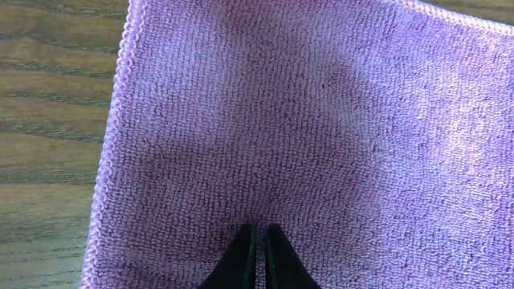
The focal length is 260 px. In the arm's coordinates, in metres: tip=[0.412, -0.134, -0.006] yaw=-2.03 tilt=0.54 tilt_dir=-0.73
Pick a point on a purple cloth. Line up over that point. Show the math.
Purple cloth: at (311, 116)
Going straight down, the gripper lands at: (255, 236)
Offset right in the image ≈ 0.021 m
Offset up in the image ≈ 0.045 m
Image right, in the arm's axes = (cos(yaw), sin(yaw)) = (cos(-2.03), sin(-2.03)) = (-0.443, -0.896)
Image up, in the arm's axes = (-sin(yaw), cos(yaw)) = (0.896, -0.443)
Move = offset right × image right + offset up × image up = 0.021 × (-0.443, -0.896) + 0.045 × (0.896, -0.443) = (0.031, -0.039) m
Goal = tip + move = (0.412, -0.134) + (0.031, -0.039) = (0.443, -0.173) m
Length of the move = √(0.031² + (-0.039)²) = 0.050 m
Lined up already (within 0.02 m)? 0.050 ≥ 0.02, so no
